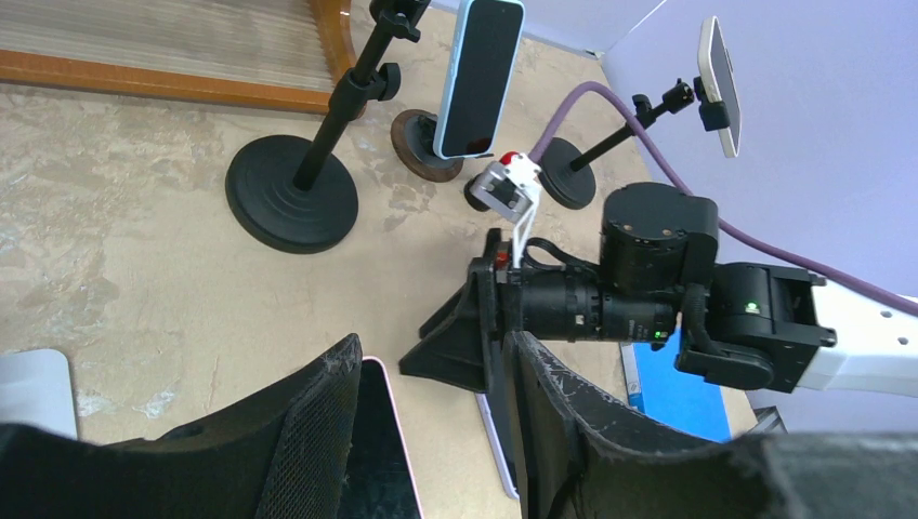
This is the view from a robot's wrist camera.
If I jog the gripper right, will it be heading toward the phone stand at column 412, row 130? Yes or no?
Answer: No.
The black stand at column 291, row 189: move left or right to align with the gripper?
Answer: Right.
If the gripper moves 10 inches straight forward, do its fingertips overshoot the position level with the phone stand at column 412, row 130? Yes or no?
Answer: No.
